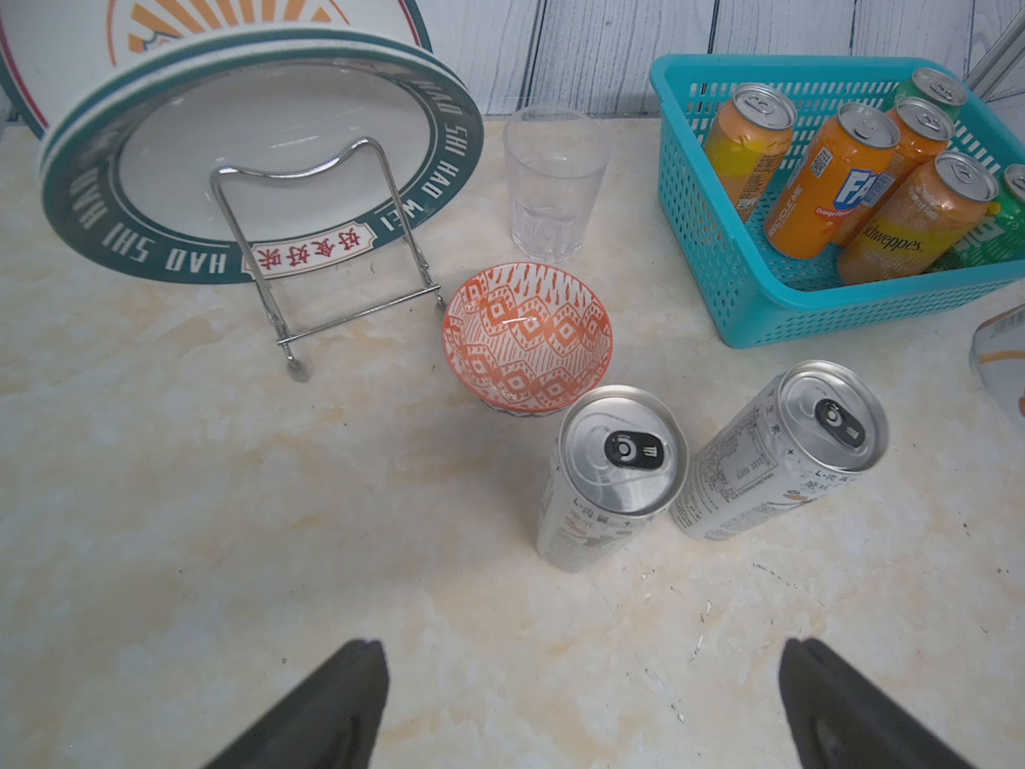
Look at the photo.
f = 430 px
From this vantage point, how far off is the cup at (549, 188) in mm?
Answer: Approx. 316 mm
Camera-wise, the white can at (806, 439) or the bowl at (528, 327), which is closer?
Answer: The white can
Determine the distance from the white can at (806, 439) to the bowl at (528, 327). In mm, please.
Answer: Approx. 215 mm
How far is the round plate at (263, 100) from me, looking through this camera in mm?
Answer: Approx. 183 mm
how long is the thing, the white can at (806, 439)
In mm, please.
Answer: Approx. 142 mm
